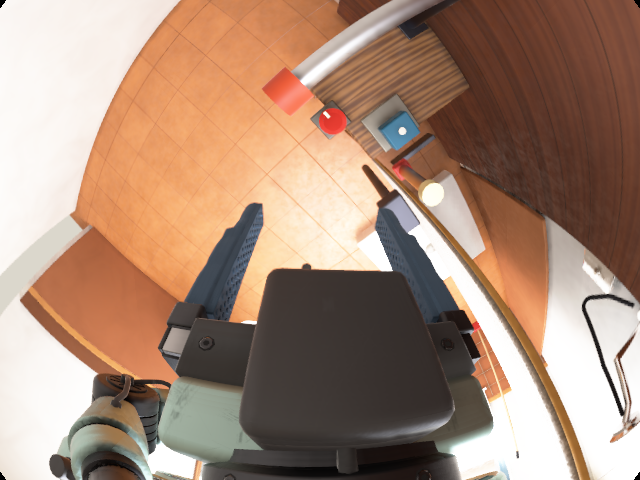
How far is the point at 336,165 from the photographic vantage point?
1670 mm

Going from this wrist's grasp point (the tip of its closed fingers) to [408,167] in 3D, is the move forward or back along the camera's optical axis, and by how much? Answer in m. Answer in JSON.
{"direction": "forward", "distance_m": 0.448}

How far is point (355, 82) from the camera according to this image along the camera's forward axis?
0.717 meters

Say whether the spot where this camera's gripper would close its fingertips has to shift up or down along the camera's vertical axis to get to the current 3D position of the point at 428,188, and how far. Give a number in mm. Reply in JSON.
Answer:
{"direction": "up", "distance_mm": 95}

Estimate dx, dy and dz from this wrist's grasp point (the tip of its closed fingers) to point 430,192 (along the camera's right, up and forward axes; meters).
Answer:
(0.243, 0.087, 0.311)

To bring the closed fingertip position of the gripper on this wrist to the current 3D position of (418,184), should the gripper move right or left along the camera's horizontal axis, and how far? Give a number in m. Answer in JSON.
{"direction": "right", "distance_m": 0.234}

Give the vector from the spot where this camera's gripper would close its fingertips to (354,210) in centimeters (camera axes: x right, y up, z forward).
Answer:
(27.3, 21.6, 169.5)

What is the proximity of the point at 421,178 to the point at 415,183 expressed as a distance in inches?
0.78

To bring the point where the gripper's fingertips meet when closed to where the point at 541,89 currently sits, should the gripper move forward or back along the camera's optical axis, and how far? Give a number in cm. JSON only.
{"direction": "forward", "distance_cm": 18.7}

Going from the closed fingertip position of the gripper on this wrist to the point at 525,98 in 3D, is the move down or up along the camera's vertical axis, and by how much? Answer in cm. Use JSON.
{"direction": "up", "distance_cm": 42.2}

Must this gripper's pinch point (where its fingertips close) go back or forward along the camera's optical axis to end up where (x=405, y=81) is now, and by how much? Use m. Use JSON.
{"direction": "forward", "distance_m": 0.539}

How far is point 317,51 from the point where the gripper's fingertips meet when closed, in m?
0.292

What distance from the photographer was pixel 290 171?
1688 mm

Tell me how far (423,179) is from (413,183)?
1.36 inches

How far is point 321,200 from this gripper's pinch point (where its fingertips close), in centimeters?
167.1

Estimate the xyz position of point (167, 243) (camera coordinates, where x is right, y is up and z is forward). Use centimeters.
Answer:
(-148.6, -3.4, 199.3)

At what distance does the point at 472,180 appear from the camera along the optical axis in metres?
1.556

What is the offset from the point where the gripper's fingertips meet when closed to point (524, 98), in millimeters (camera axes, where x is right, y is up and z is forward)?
(639, 425, 284)

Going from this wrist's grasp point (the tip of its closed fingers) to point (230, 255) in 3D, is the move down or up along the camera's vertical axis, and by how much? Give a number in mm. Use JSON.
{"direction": "down", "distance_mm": 25}

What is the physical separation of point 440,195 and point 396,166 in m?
0.208
